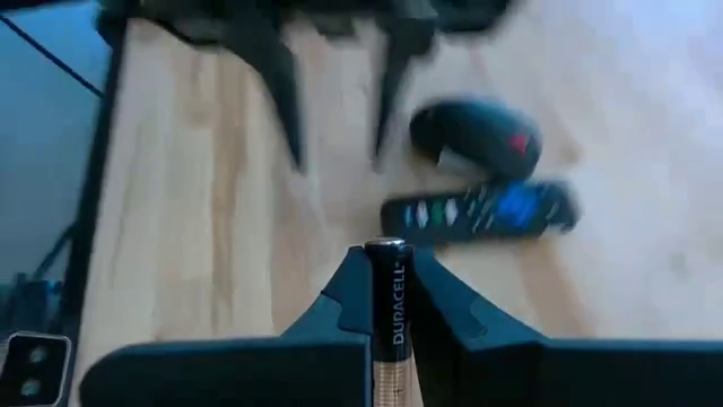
Operator: To approach the black remote, should a gripper at the image's centre head right or left in the picture?
Robot: Right
Operator: A laser rangefinder at the camera fires one pulse that strikes both the black-and-copper Duracell cylinder battery at column 390, row 253 and the black remote. Does the reflection off the black-and-copper Duracell cylinder battery at column 390, row 253 come back later?
Robot: No
Operator: Of the black remote and the black-and-copper Duracell cylinder battery at column 390, row 253, how many sit further left in the photo than the black-and-copper Duracell cylinder battery at column 390, row 253: none or one?
Robot: None
Operator: Towing the black-and-copper Duracell cylinder battery at column 390, row 253 and the black remote away from the lens together, is the black-and-copper Duracell cylinder battery at column 390, row 253 the trailing one?
Robot: Yes
